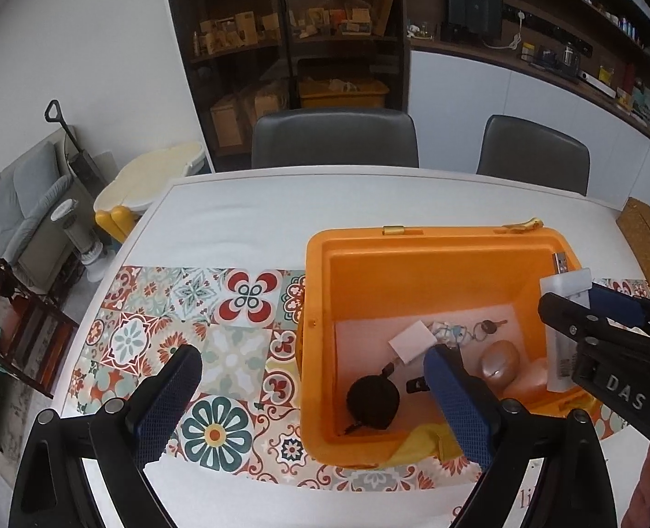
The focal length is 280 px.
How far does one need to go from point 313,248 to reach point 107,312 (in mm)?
404

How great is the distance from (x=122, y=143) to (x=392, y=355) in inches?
76.82

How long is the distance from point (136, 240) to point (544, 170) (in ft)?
3.256

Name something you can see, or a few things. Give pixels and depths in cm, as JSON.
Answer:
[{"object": "brown rounded case", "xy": [499, 363], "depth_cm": 26.4}, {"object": "tiled runner", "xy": [205, 324], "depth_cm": 36.7}, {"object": "black round pouch", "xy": [372, 402], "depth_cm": 25.4}, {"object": "white square block", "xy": [412, 341], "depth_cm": 29.8}, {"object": "yellow strap", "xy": [427, 444], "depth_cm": 13.2}, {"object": "white table", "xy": [247, 218], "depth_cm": 50.9}]

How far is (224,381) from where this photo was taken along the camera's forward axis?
1.027 ft

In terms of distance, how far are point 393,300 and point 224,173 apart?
0.516m

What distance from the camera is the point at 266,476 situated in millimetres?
238

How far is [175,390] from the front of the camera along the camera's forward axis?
8.2cm

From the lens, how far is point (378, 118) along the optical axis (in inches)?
22.02

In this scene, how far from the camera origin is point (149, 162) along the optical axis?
4.267 feet

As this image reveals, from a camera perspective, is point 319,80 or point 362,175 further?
point 319,80

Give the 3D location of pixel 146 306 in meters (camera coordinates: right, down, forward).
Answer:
(-0.288, 0.069, 0.390)

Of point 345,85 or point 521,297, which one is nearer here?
point 521,297

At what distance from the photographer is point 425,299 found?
1.044ft

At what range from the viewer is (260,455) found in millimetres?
254

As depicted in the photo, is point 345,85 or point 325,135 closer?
point 325,135

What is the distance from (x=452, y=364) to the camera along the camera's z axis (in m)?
0.094

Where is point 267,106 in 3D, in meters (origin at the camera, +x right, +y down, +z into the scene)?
(-0.240, -0.682, 1.072)
